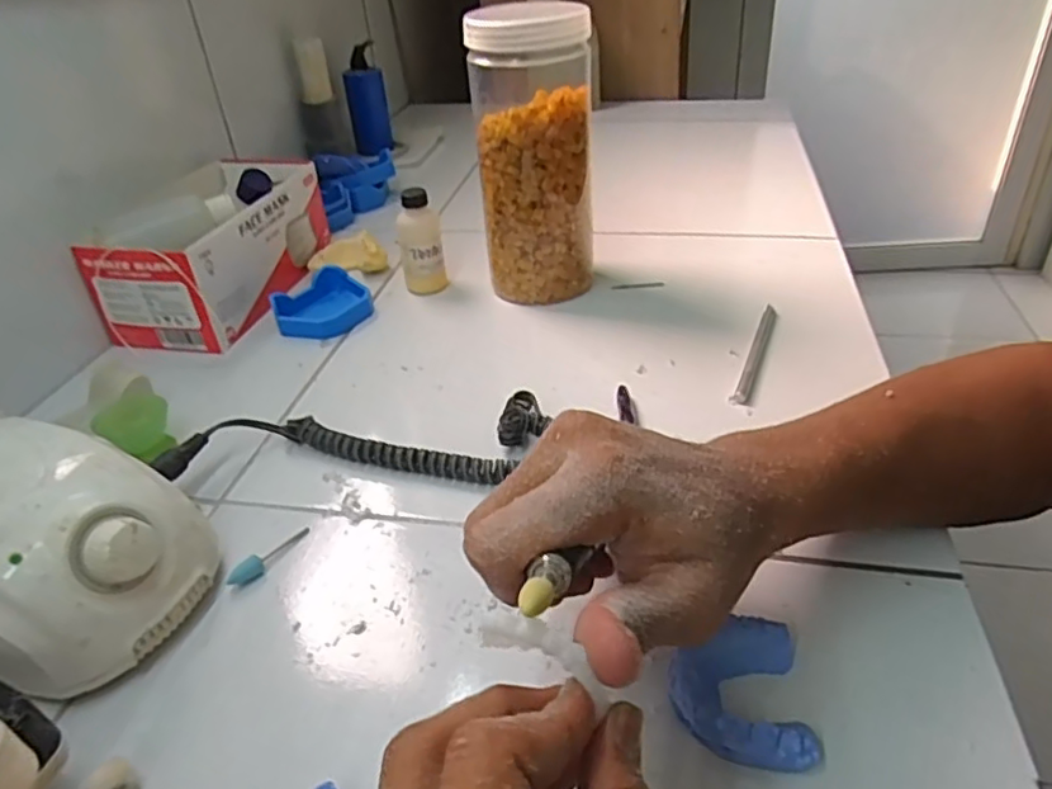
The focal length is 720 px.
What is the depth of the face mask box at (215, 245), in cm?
62.3
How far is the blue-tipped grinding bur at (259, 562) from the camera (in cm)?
38.0
